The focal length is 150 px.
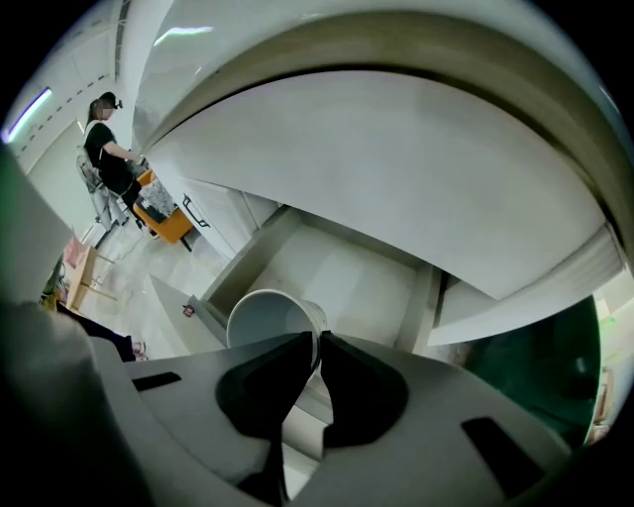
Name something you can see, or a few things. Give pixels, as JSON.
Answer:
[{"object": "white cup", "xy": [268, 316]}]

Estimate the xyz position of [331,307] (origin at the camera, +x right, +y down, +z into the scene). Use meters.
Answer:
(0.020, 0.069, 0.214)

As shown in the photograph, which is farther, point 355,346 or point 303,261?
point 303,261

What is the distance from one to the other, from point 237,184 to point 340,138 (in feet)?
0.441

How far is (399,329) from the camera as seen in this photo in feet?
0.627

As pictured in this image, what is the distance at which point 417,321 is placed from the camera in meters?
0.152

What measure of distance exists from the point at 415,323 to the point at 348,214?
0.154 metres

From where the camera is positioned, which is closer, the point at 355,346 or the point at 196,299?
the point at 355,346

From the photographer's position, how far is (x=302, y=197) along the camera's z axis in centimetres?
11.2

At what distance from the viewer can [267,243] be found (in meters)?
0.231

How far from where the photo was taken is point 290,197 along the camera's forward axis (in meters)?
0.119

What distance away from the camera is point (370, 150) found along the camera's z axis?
2.37 inches

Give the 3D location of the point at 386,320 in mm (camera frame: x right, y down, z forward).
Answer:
(101, 87, 200)

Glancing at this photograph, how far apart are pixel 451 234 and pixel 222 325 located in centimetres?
21.0

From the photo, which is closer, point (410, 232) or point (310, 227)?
point (410, 232)

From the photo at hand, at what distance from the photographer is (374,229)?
0.098m

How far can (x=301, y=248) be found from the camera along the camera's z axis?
0.264 m

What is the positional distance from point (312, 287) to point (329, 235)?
0.343ft
